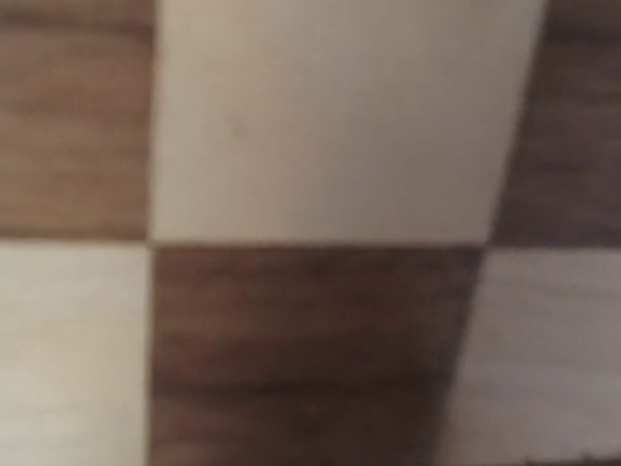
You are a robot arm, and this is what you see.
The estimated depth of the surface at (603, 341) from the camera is 0.092 meters.
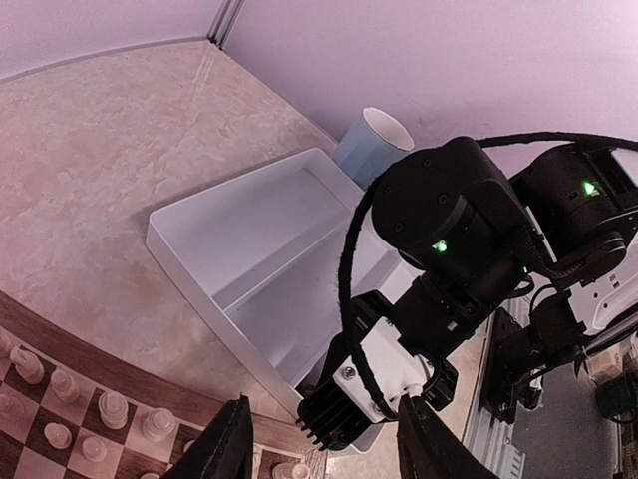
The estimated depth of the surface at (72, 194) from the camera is 0.277 meters.
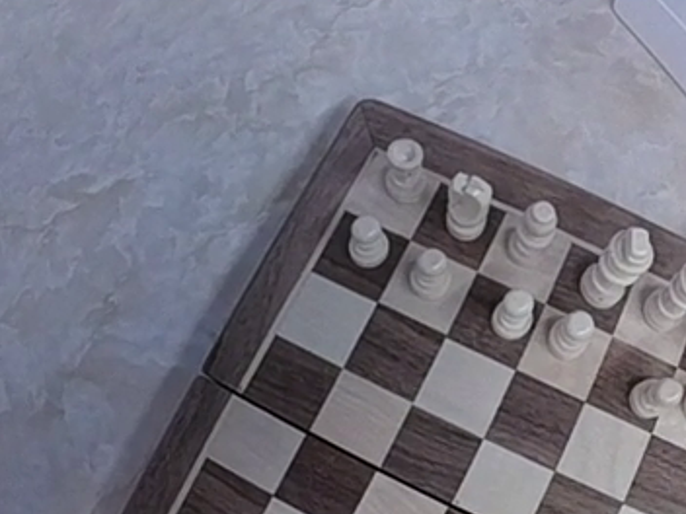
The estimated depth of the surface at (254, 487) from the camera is 0.256 meters.
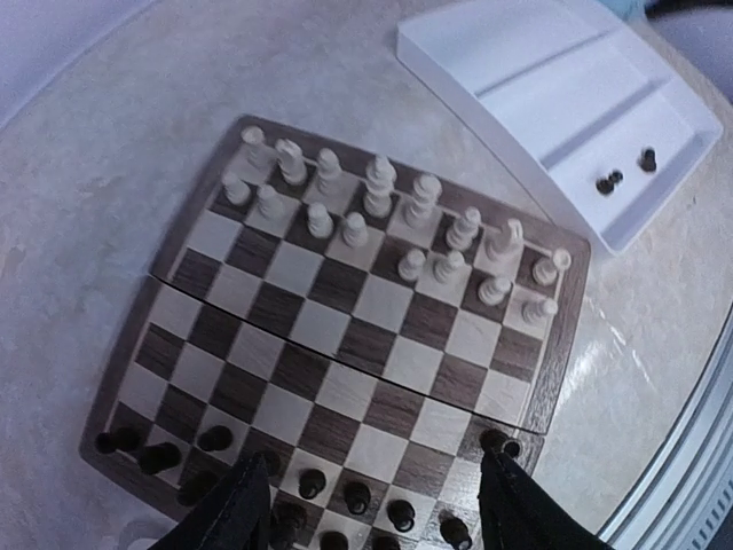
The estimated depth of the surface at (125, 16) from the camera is 0.374 meters.
